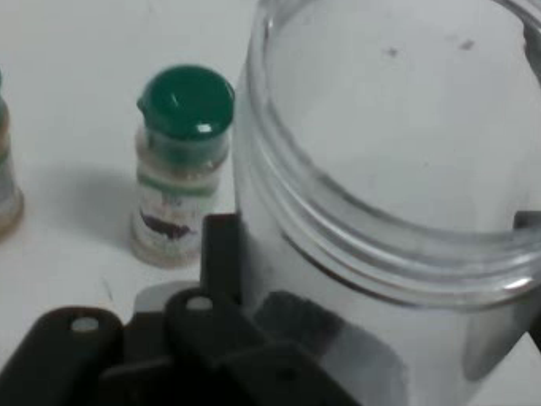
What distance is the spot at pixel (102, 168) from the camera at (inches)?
Approximately 18.1 inches
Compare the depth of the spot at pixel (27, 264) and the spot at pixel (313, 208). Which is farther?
The spot at pixel (27, 264)
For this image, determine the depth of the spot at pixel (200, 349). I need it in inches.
Approximately 5.2 inches
